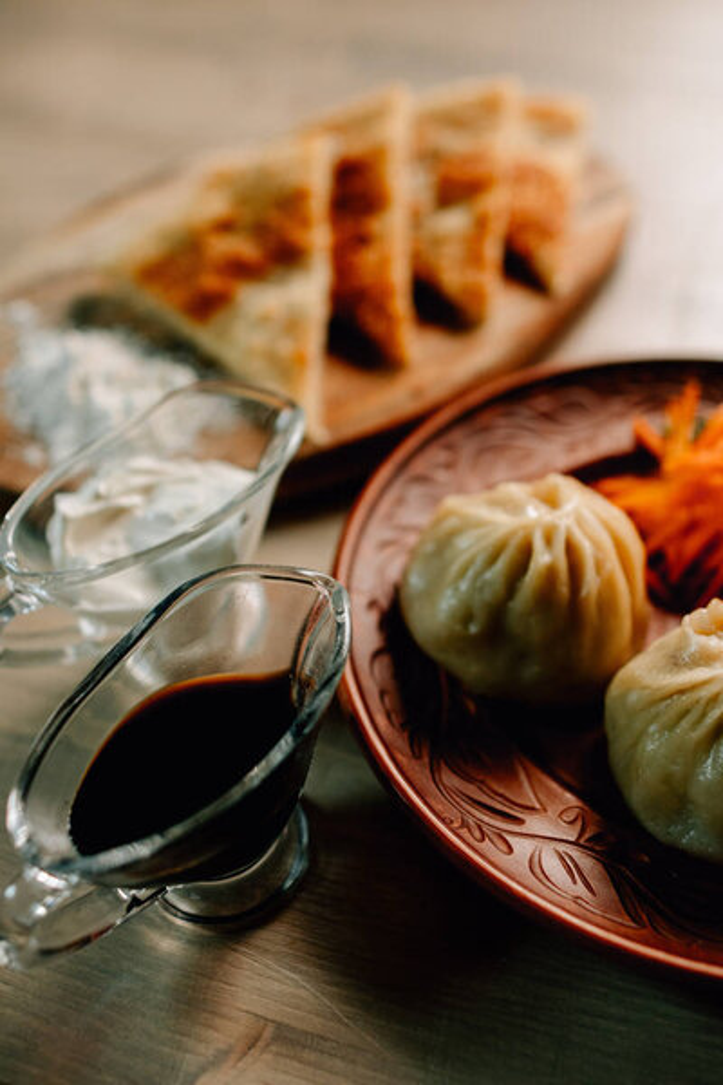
The surface at 575,73 lies at roughly 76.9 cm from the camera.
The distance from the camera to the white sour cream sauce at pixel 138,507 is 46.5 cm.
Relative to the camera, the grilled flatbread wedge at pixel 250,266 is deeper than the glassware base at pixel 248,883 by 16.3 cm.
Seen from the camera, the dark soy sauce at pixel 190,769 lies at a depth of 38.8 cm.
